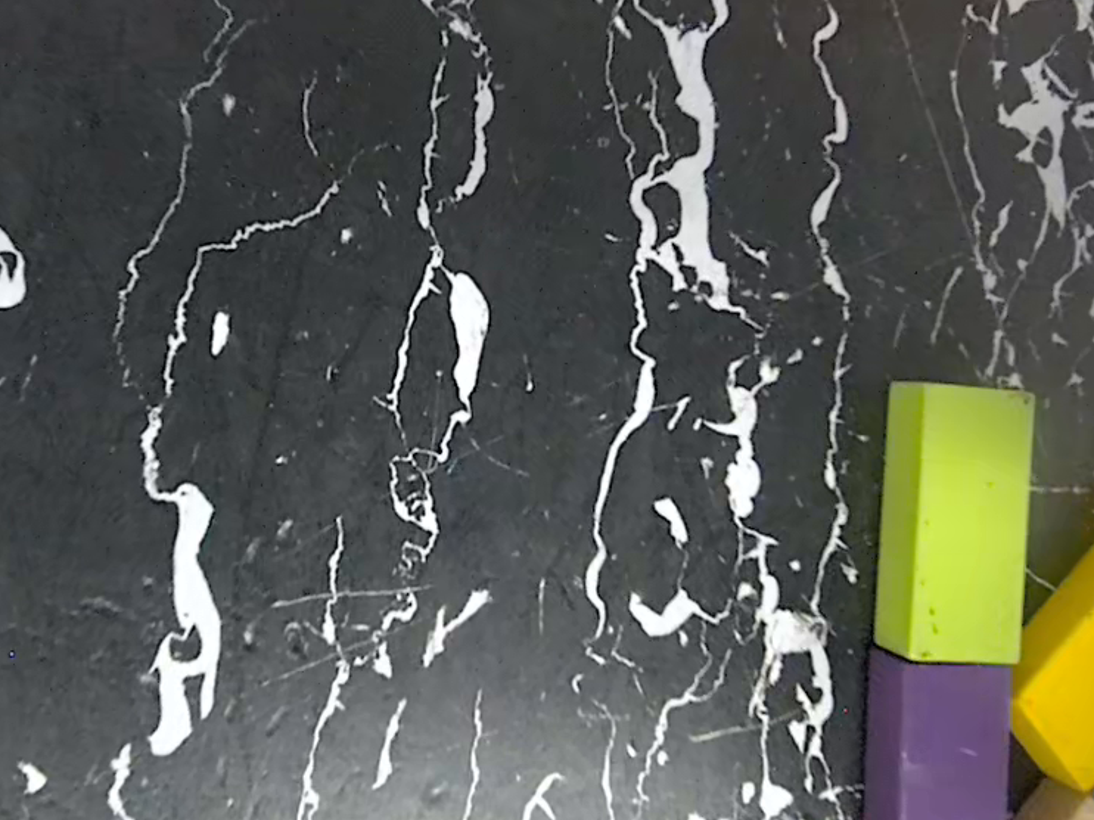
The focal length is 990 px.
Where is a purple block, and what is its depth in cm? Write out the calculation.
Position in the image: (934, 748)
Endpoints: (863, 798), (1007, 803)
Size in pixels = sqrt((1007 - 863)**2 + (803 - 798)**2) = 144 px
Actual size ~ 3.3 cm
Distance = focal length * actual size / size in pixels = 990 * 3.3 / 144 = 22.7 cm
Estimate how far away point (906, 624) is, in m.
0.232
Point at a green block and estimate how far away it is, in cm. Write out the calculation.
Position in the image: (963, 435)
Endpoints: (880, 519), (1025, 528)
Size in pixels = sqrt((1025 - 880)**2 + (528 - 519)**2) = 145 px
Actual size ~ 3.4 cm
Distance = focal length * actual size / size in pixels = 990 * 3.4 / 145 = 23.2 cm
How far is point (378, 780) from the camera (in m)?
0.217
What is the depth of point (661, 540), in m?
0.233
